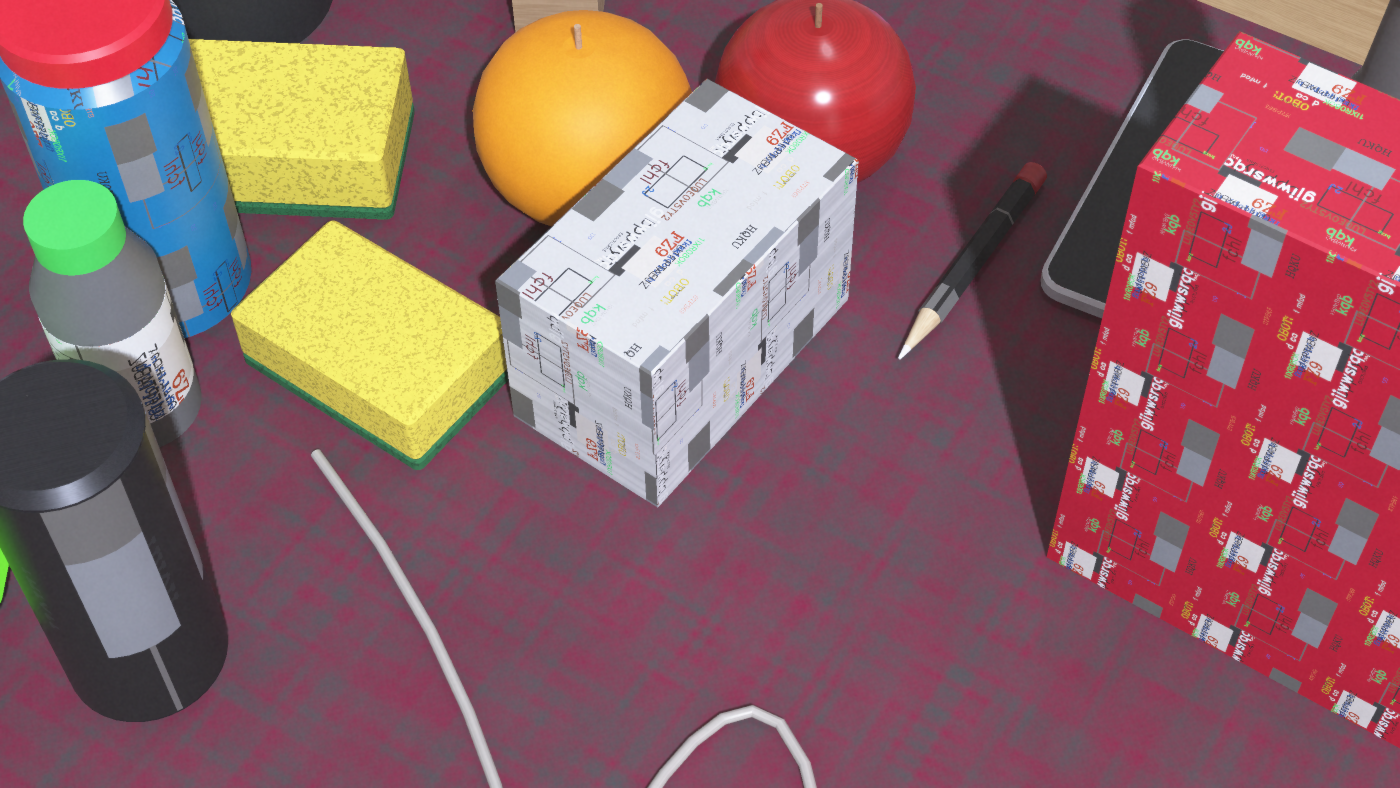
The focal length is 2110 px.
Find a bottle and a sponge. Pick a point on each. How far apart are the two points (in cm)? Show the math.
Bottle: at (109, 300), depth ≈ 69.4 cm
Sponge: at (309, 125), depth ≈ 80.0 cm
Offset across the image ≈ 8.5 cm
Depth offset = 80.0 − 69.4 = 10.6 cm
Total distance = √(offset across the image² + depth offset²) = √(8.5² + 10.6²) = 13.6 cm
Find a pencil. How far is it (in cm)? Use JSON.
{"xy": [976, 253], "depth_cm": 79.4}
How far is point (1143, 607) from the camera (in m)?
0.711
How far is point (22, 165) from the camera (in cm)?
83.8
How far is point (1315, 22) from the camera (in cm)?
217.4
